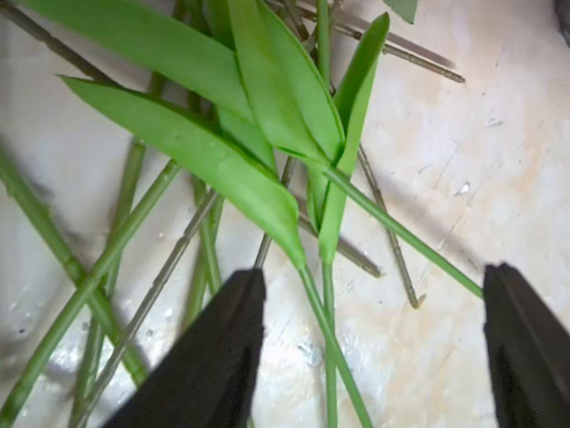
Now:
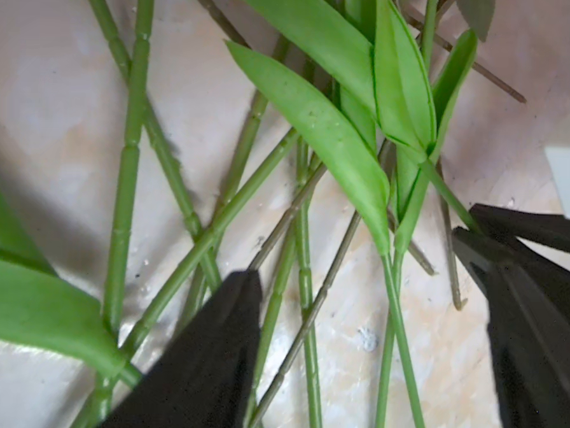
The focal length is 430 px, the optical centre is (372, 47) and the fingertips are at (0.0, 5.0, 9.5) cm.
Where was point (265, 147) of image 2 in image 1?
[152, 175]
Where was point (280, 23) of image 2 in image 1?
[114, 44]
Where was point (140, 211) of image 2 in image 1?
[9, 265]
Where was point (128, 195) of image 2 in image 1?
out of view
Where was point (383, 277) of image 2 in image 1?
[307, 291]
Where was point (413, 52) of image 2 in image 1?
[298, 52]
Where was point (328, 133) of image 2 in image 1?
[205, 154]
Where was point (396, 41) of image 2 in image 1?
[275, 43]
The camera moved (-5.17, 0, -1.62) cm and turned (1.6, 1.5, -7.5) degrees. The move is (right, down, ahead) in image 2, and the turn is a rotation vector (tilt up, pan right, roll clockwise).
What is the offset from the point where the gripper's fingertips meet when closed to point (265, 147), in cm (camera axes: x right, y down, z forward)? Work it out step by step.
Match in image 1: (152, 175)
Lens distortion: small
With the camera's turn undone = (152, 175) rotated by (-1.6, -1.5, 7.5) degrees = (120, 159)
Disparity in x = 120 - 265 = -145 px
Pixels from centre = 120 - 372 = -252 px
Depth = (focal length * move right - pixels from centre * move ahead) / disparity = (430 * (-5.17) - (-252) * (-1.62)) / (-145) = (-2223.1 - 408.24) / (-145) = -2631.34 / (-145) = 18.1 cm
Right of the camera: about -4.5 cm
Down from the camera: about 3.9 cm
Offset = (right, down, depth) - fingertips = (-4.5, 3.9, 18.1) - (0.0, 5.0, 9.5) = (-4.5, -1.1, 8.6) cm
Is that point where the fingertips would close? no
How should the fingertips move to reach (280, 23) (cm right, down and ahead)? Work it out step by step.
Match in image 1: (114, 44)
Lens distortion: small
With the camera's turn undone = (114, 44) rotated by (-1.6, -1.5, 7.5) degrees = (101, 21)
Disparity in x = 101 - 280 = -179 px
Pixels from centre = 101 - 372 = -271 px
Depth = (focal length * move right - pixels from centre * move ahead) / disparity = (430 * (-5.17) - (-271) * (-1.62)) / (-179) = (-2223.1 - 439.02) / (-179) = -2662.12 / (-179) = 14.9 cm
Right of the camera = (x - centre x) * depth / focal length = (280 - 372) * 14.9 / 430 = -3.2 cm
Down from the camera = (y - centre y) * depth / focal length = (23 - 47) * 14.9 / 430 = -0.8 cm
Offset = (right, down, depth) - fingertips = (-3.2, -0.8, 14.9) - (0.0, 5.0, 9.5) = (-3.2, -5.8, 5.4) cm
Is that point where the fingertips would close? no
